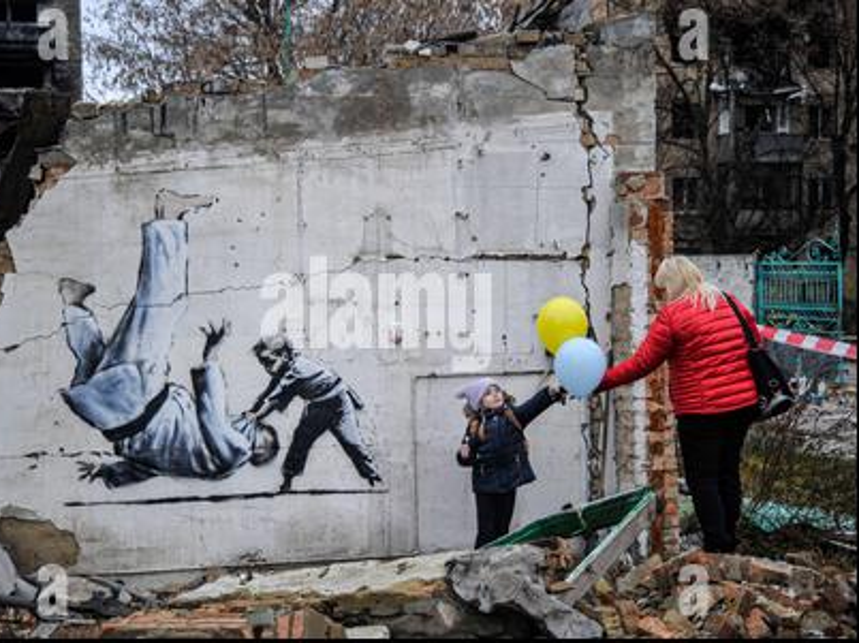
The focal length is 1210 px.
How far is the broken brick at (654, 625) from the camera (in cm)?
559.0
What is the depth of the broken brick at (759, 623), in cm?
553.1
